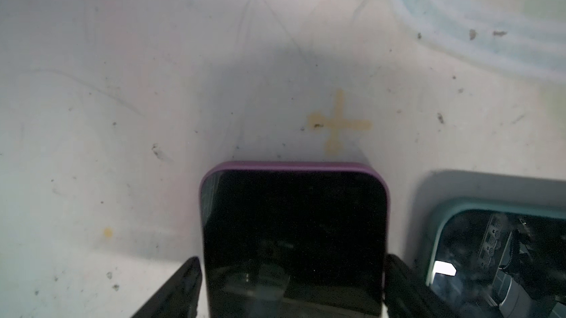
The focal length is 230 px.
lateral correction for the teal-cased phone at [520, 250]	right 88 millimetres
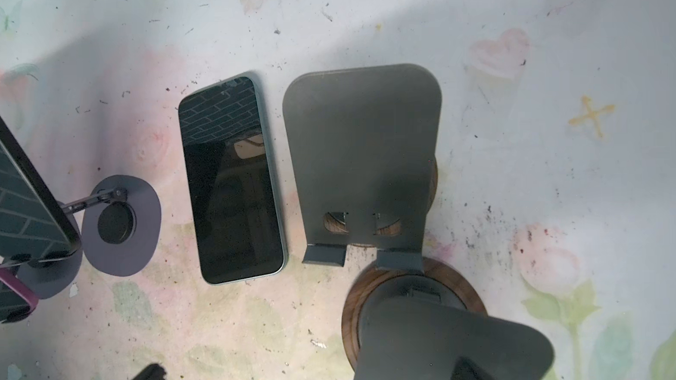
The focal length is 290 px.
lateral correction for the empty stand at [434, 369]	right 55 millimetres
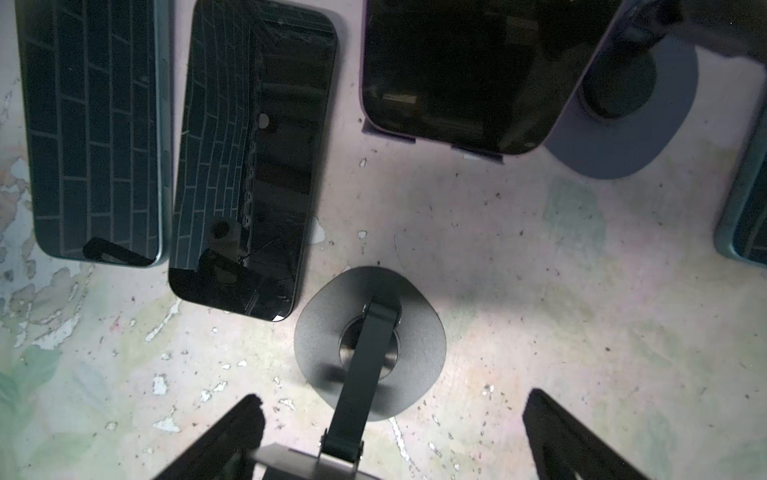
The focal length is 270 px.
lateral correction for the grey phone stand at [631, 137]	right 128 millimetres
